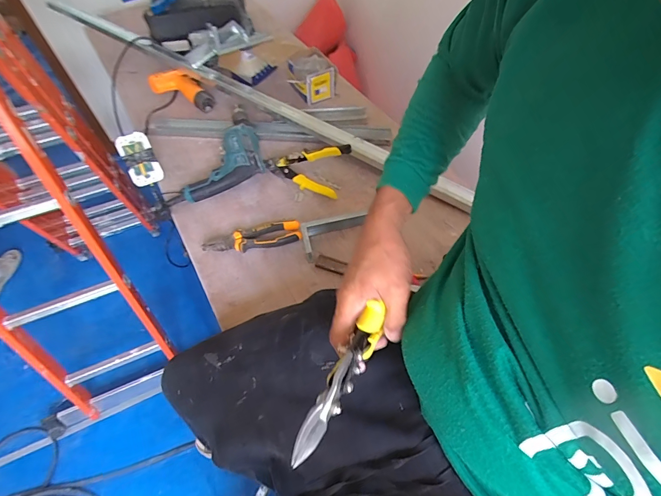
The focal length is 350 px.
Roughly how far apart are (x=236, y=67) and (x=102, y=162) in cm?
56.2

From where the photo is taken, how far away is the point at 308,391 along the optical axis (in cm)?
43.6

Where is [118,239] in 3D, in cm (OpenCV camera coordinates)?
(-84.4, -3.2, 141.2)

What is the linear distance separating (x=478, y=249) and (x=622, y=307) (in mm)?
124

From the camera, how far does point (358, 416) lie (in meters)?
0.399

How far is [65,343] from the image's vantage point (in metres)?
1.271

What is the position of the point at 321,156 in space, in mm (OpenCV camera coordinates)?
(-20, -207, 803)

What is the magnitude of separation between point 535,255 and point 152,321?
1087 mm

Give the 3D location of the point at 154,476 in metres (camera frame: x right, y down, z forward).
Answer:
(-0.532, 0.690, 1.065)

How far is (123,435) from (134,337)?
394 mm

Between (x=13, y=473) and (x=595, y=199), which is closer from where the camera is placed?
(x=595, y=199)

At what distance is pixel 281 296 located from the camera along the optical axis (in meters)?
0.650

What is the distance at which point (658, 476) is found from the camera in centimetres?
17.6

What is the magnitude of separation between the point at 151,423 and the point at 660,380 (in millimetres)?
1326

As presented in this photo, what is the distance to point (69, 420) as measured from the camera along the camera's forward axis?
111.2cm

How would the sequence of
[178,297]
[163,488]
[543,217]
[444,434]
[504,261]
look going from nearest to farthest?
[543,217]
[504,261]
[444,434]
[163,488]
[178,297]

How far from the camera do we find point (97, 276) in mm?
1567

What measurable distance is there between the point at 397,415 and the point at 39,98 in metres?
1.062

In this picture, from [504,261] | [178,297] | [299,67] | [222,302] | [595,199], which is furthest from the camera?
[178,297]

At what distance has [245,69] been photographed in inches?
38.69

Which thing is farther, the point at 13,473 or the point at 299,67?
the point at 13,473

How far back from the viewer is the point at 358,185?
804 mm

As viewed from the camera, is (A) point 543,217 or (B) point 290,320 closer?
(A) point 543,217
